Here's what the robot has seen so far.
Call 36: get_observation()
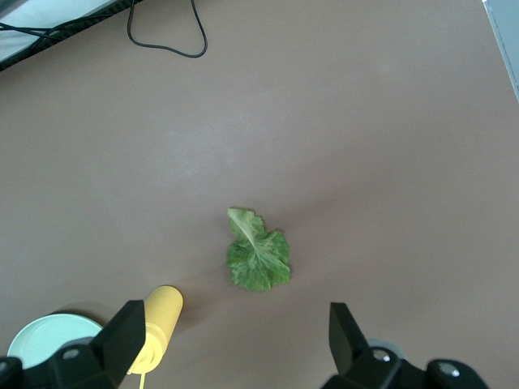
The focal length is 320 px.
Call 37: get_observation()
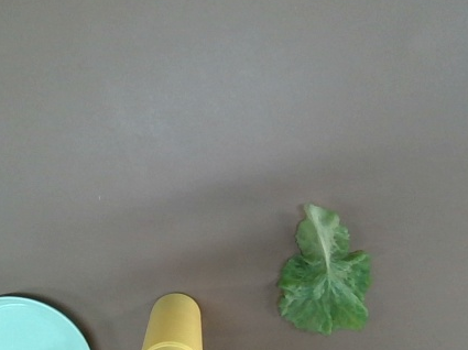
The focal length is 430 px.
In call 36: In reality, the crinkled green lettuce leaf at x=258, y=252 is 11.1 centimeters wide.
